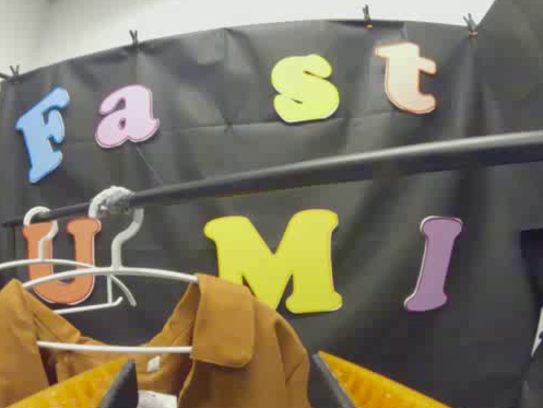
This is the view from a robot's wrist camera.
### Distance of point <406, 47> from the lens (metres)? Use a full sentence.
Point <406, 47> is at a depth of 1.116 m.

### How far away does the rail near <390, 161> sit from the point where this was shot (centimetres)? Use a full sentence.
In camera coordinates, the rail near <390, 161> has a depth of 20.0 cm.

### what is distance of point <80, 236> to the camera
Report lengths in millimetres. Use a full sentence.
The distance between the lens and point <80, 236> is 856 mm.

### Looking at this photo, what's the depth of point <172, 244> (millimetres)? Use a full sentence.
The distance between the lens and point <172, 244> is 877 mm.

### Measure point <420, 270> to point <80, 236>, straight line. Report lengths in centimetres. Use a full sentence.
The Euclidean distance from point <420, 270> to point <80, 236> measures 94.4 cm.

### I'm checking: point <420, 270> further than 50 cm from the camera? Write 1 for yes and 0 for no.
1

